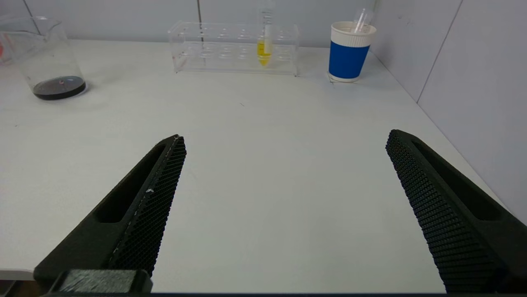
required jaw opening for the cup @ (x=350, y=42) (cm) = 6
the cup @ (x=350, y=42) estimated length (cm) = 11
